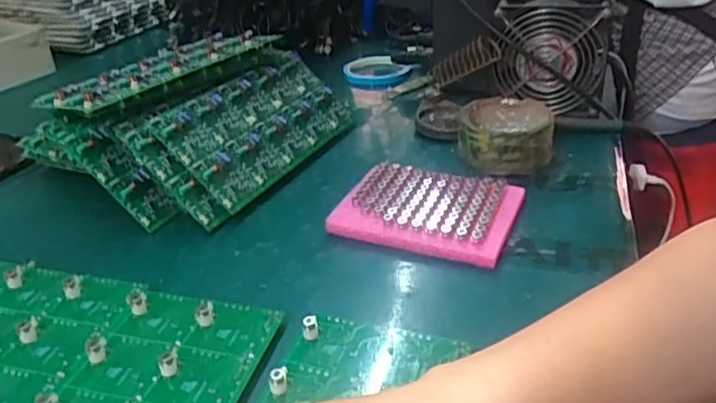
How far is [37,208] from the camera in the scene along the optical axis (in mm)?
562

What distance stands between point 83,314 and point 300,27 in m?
0.497

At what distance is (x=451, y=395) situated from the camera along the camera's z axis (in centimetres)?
25.2

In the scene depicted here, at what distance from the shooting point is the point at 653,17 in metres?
1.027

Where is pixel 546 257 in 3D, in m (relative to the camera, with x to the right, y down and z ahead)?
(0.142, 0.042, 0.459)

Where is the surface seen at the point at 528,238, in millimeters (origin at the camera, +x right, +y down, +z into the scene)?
(135, 30, 481)

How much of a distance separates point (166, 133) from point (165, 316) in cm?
17.2

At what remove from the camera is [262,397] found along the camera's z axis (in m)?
0.353

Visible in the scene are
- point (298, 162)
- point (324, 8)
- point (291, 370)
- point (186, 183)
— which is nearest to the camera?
point (291, 370)

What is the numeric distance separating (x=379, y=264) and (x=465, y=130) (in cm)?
17.4

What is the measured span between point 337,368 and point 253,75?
343mm

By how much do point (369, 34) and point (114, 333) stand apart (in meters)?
0.612

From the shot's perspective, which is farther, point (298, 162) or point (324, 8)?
point (324, 8)

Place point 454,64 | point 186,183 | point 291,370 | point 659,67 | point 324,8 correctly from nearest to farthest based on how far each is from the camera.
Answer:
point 291,370 → point 186,183 → point 454,64 → point 324,8 → point 659,67

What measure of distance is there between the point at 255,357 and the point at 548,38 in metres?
0.446

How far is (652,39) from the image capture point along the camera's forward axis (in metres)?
1.040

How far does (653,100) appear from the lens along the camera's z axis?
1.065 m

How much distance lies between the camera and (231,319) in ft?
1.330

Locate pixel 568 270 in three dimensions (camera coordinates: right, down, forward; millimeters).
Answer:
(154, 51, 447)

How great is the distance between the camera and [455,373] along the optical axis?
26.8 cm

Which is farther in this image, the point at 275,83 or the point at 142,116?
the point at 275,83

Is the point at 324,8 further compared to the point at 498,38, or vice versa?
the point at 324,8

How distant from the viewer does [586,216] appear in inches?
19.99
